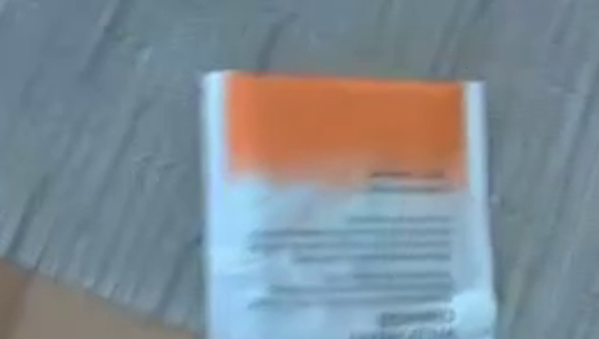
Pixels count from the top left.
Q1. What's the camera's distance to the spot at pixel (514, 268)? Give it in inches. Just the number.
A1. 7.1

Q2. What distance is the spot at pixel (266, 245) from the camera at? Give it in inches. Just the number.
A2. 6.6

Q3. What distance is the spot at pixel (224, 102) from the camera at? Give it in inches. Just the number.
A3. 6.7

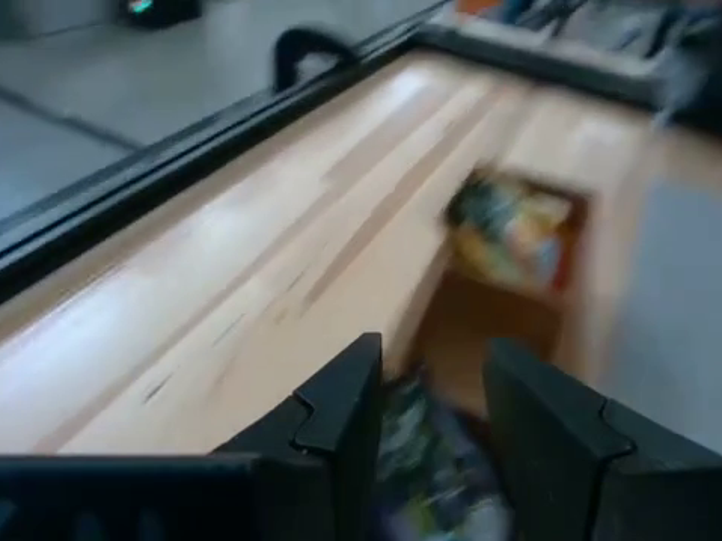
Q4. What's the camera's distance to the spot at pixel (210, 293)? Give it in inches. Just the number.
A4. 11.6

Q5. What distance is the spot at pixel (184, 193) from the camera at? Give it in inches. Just the number.
A5. 14.5

Q6. What distance is the spot at pixel (6, 216) from the camera at? Give it in inches. Just the number.
A6. 70.9

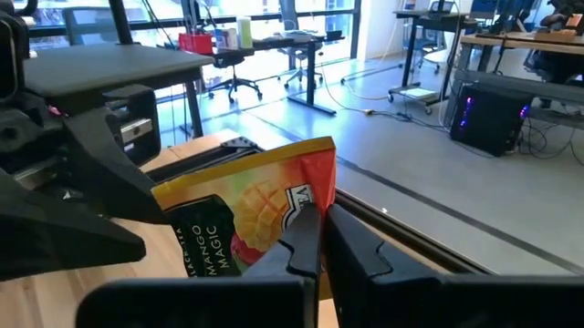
Q7. What's the camera's distance to the spot at pixel (60, 156)? Give it in inches. Just the number.
A7. 6.5

Q8. What distance is the spot at pixel (350, 236) from the camera at? Give it in inches. Just the number.
A8. 3.1

Q9. What distance is the spot at pixel (415, 97) from the camera at? Give it in inches. Just the number.
A9. 134.4

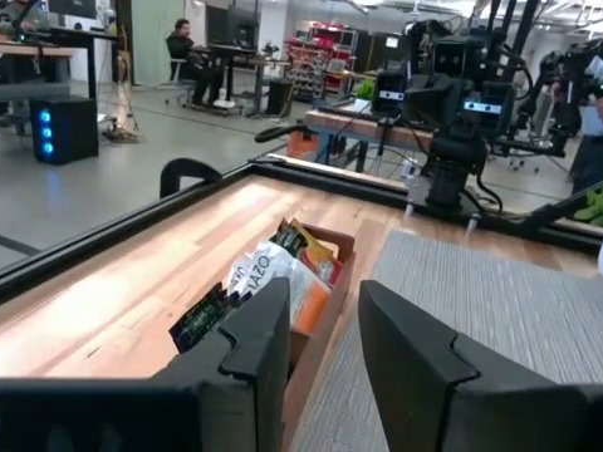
Q10. What's the camera's distance to the spot at pixel (295, 186)? Give it in inches. Just the number.
A10. 30.9

Q11. What distance is the spot at pixel (189, 391) from the camera at? Give it in inches. Just the number.
A11. 1.3

Q12. What distance is the spot at pixel (117, 178) from the camera at? Give it in inches. Just the number.
A12. 129.7

